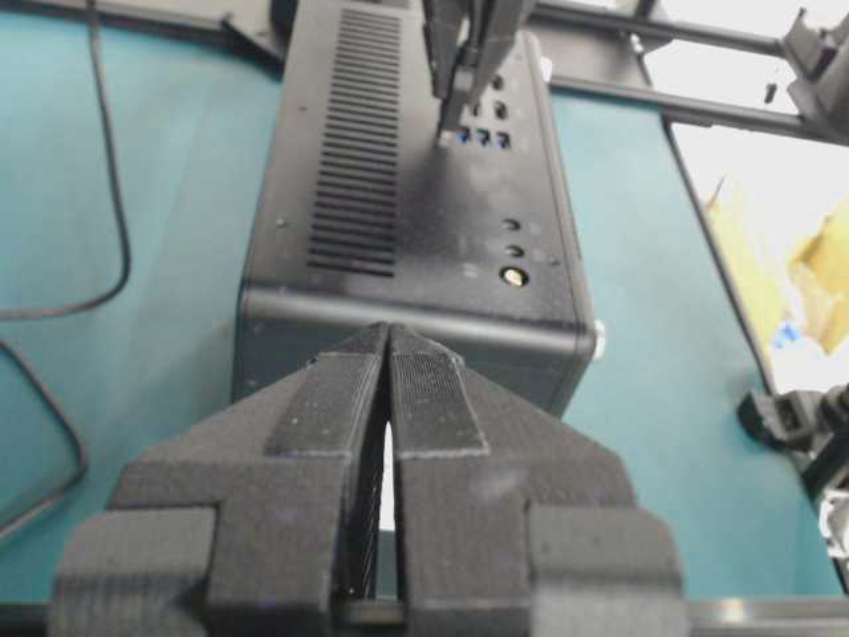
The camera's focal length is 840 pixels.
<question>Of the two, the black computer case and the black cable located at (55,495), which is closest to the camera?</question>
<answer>the black computer case</answer>
